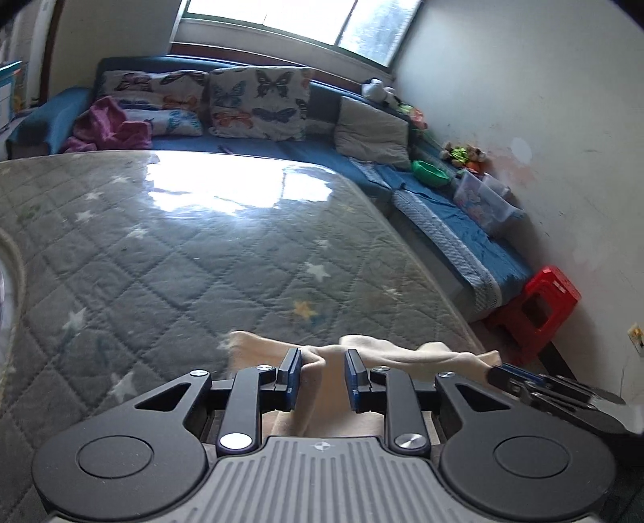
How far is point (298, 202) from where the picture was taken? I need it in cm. Estimated at 40.2 centimetres.
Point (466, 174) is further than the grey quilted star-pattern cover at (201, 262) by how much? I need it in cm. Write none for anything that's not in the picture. I'd say 139.5 centimetres.
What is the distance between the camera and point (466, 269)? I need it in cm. Roughly 124.6 centimetres from the viewpoint.
